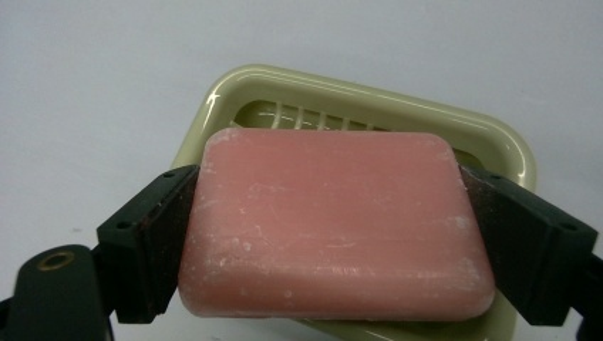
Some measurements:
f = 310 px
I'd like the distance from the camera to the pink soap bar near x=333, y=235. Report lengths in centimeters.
Roughly 7.1cm from the viewpoint.

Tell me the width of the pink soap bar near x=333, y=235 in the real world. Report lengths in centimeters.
Somewhere near 4.8cm.

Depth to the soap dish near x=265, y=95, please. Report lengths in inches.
Estimated at 5.2in.

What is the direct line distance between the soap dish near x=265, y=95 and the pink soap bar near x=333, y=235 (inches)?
About 3.1in.

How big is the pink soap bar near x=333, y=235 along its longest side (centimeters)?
It's about 7.0cm long.

